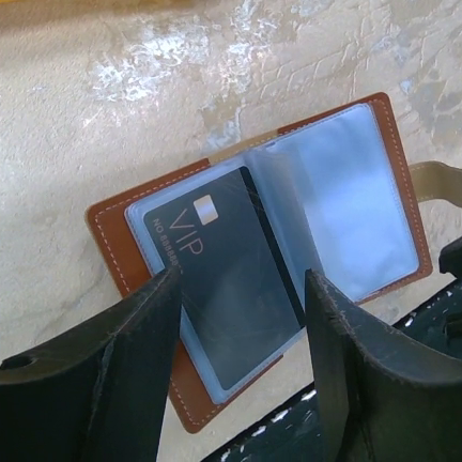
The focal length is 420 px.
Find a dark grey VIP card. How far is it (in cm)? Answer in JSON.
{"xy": [213, 232], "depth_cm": 17.5}
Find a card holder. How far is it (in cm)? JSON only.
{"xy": [290, 159], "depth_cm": 19.6}
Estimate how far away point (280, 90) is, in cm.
20.6
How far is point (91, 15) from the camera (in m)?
0.173
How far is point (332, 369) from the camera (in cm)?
9.1
